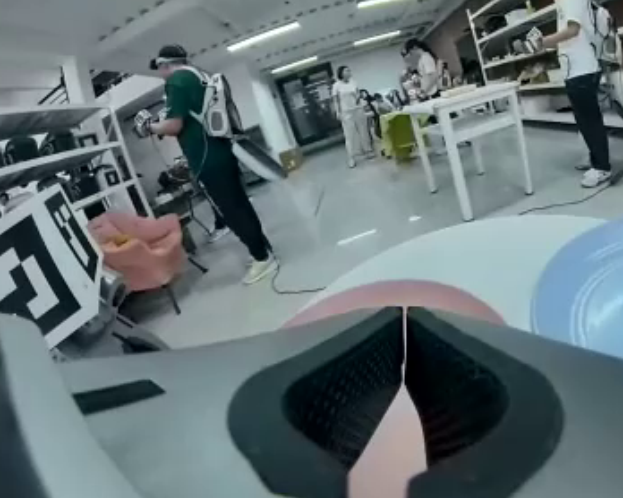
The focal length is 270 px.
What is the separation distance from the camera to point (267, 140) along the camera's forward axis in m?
5.195

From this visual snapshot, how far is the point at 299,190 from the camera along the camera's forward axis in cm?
387.5

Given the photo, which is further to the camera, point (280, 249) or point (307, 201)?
point (307, 201)

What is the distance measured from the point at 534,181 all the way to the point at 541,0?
8.403 feet

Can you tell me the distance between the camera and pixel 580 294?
161 millimetres

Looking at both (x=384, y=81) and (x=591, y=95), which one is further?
(x=384, y=81)

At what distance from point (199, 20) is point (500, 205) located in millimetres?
4366

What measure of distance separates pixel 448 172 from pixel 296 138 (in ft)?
12.297

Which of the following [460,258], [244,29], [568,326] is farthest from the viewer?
[244,29]

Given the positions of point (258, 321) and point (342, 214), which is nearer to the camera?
point (258, 321)

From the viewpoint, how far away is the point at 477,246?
12.41 inches

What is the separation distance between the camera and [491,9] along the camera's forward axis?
2.029m

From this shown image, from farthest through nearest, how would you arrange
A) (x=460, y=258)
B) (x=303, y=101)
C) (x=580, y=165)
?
(x=303, y=101) > (x=580, y=165) > (x=460, y=258)

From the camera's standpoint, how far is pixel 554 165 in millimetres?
1449

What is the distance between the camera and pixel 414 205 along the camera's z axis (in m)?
2.018

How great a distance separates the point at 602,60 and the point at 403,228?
1.730 m

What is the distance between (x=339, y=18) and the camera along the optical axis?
3812mm

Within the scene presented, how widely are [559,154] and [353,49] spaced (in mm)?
4263

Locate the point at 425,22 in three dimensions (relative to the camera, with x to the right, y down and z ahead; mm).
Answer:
(1944, -4369, 3716)

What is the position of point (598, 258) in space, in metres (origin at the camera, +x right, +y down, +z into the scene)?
(0.250, 0.028, 0.159)

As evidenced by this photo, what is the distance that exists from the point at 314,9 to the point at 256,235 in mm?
4015

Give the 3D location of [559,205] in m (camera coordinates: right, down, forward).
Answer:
(1.403, -0.175, 1.119)

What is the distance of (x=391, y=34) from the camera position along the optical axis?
381.6 cm
